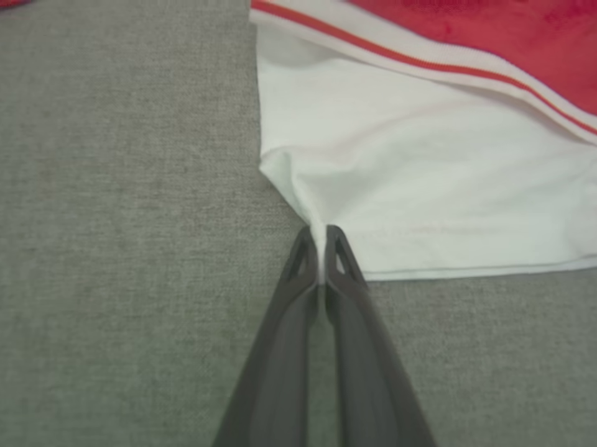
the depth at pixel x=596, y=197, in centimeters? A rough figure will do. Number only.
10
What distance is pixel x=469, y=432 from the camera at, in centimeters? A rough figure will do. Number only.
9
Which of these two is further from the camera: pixel x=180, y=31, pixel x=342, y=186?
pixel x=180, y=31
Between pixel x=118, y=348 and pixel x=0, y=65, which is nearer the lens?
pixel x=118, y=348
Guess how far pixel x=55, y=139 is from the lens. Report lengths in centimeters. A rough figure will do. Number only.
12
What distance separates pixel x=180, y=31 from pixel x=469, y=432, in centimeters? A rough figure will do. Number only.
19
